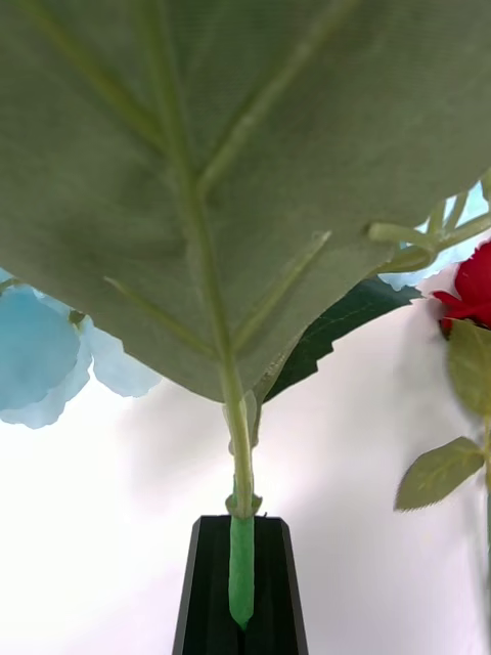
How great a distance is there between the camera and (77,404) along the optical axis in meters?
0.205

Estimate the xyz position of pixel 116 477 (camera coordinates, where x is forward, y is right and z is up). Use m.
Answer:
(0.203, -0.064, -0.076)

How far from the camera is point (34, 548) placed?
0.188 meters

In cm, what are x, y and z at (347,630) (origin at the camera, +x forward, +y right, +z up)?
(21.2, 5.5, -16.2)

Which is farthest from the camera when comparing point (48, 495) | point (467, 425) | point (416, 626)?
point (467, 425)

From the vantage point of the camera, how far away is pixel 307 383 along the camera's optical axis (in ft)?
0.775

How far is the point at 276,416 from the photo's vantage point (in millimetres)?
228

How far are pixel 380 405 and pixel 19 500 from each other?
20.1 centimetres

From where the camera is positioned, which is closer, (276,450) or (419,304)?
(276,450)

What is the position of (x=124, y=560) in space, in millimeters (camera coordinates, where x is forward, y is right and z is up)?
(195, -58, -114)

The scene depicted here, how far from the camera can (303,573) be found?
0.213 meters

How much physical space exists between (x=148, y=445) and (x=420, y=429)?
16.3 centimetres

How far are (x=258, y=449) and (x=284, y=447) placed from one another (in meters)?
0.015

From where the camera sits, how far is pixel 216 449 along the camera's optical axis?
0.217 meters

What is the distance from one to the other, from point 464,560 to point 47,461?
9.53 inches

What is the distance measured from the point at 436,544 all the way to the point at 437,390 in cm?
9.1

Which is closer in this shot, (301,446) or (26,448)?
(26,448)

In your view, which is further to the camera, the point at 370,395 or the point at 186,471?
the point at 370,395

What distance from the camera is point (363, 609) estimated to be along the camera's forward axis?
0.216m

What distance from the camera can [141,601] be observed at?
193 millimetres

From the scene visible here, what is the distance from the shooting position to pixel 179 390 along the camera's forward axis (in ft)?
0.718

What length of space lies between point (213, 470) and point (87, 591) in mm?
80

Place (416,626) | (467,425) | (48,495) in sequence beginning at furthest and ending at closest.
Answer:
(467,425) → (416,626) → (48,495)
